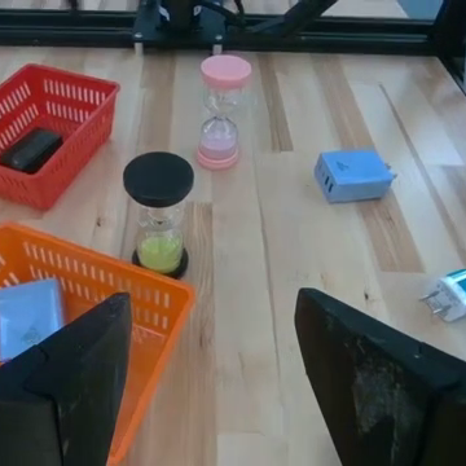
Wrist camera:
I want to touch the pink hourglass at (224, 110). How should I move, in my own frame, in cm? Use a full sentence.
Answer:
The displacement from the fingertips to the pink hourglass at (224, 110) in the end-effector frame is 3.0 cm to the right, 3.3 cm up and 30.8 cm forward.
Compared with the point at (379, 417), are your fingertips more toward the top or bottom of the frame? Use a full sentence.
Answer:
The fingertips are nearer the top of the frame than the point at (379, 417).
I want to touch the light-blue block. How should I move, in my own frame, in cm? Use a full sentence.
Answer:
The displacement from the fingertips to the light-blue block in the end-effector frame is 11.4 cm to the left, 9.2 cm down and 15.4 cm forward.
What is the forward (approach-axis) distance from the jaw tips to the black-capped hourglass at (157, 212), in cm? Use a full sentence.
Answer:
Along the gripper's pointing direction, the black-capped hourglass at (157, 212) lies ahead of the fingertips by 18.1 cm.
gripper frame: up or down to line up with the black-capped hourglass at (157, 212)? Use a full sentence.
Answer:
In gripper coordinates, pointing straight at the black-capped hourglass at (157, 212) requires the gripper to move down.
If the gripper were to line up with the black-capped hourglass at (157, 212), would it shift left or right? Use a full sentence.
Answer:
Horizontally, the black-capped hourglass at (157, 212) is offset from the gripper to the left.
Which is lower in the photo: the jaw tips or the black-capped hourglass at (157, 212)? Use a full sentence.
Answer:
In the photo, the jaw tips appear lower than the black-capped hourglass at (157, 212).
